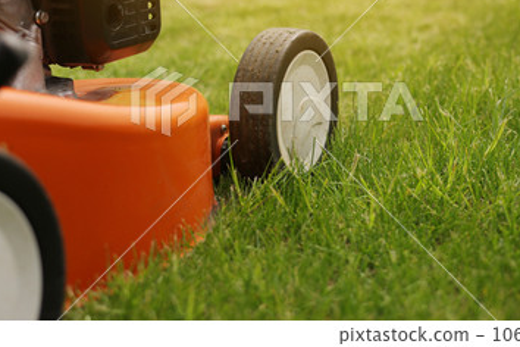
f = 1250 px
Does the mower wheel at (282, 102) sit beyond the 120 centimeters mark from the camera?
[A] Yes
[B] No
A
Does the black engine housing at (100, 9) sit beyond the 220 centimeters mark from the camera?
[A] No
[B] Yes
A
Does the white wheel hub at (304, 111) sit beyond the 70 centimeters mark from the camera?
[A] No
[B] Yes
B
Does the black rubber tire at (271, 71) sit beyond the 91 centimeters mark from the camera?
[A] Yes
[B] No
A
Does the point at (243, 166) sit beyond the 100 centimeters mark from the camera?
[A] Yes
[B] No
A
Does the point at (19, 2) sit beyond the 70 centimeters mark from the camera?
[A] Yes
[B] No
A
